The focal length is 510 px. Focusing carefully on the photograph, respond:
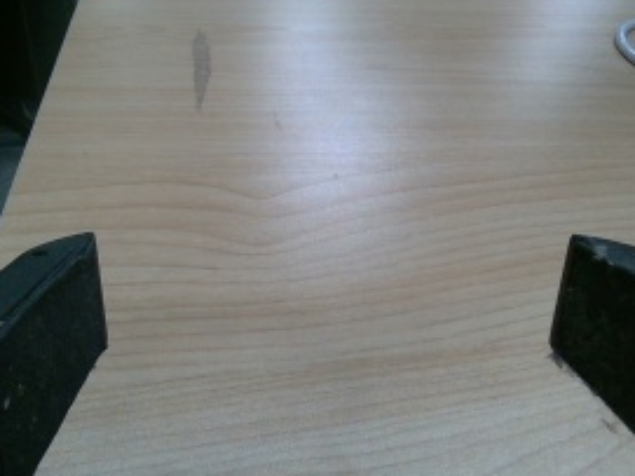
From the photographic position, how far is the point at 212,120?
22.7 cm

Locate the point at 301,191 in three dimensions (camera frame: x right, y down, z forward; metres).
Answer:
(-0.007, -0.018, 0.197)

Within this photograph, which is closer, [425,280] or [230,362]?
[230,362]

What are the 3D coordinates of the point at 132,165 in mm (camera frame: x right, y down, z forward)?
(-74, -29, 199)

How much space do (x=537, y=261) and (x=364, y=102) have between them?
0.378 ft

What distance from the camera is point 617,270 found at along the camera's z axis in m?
0.086

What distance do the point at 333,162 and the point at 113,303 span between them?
0.349ft

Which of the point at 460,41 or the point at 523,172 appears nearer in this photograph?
the point at 523,172

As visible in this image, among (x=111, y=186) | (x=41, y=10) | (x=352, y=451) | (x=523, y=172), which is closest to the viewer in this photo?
(x=352, y=451)

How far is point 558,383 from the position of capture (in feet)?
0.482

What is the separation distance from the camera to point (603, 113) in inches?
10.55

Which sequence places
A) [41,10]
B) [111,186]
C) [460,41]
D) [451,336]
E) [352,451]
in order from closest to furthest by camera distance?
[352,451] → [451,336] → [111,186] → [460,41] → [41,10]

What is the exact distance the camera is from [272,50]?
0.934ft

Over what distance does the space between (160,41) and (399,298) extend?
21.0cm

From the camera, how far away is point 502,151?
9.19 inches

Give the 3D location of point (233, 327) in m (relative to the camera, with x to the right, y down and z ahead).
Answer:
(-0.025, 0.026, 0.148)

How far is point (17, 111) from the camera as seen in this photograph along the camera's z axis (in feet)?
4.277

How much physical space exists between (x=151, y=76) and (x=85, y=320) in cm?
19.5

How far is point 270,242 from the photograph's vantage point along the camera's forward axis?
17.5 cm

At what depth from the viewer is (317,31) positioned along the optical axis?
1.015 feet

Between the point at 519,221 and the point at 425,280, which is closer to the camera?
the point at 425,280

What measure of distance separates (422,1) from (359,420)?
0.319 metres

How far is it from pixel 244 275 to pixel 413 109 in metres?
0.135
